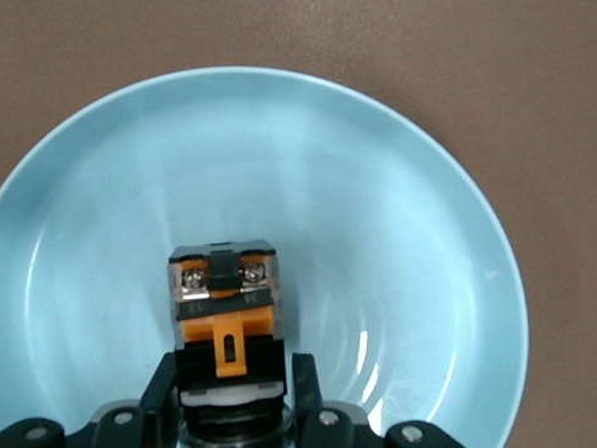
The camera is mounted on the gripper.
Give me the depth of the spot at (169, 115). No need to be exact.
About 15 centimetres.

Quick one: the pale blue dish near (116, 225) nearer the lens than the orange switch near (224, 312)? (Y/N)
N.

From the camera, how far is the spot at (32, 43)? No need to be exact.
About 15 centimetres.

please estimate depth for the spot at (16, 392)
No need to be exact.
About 17 centimetres.

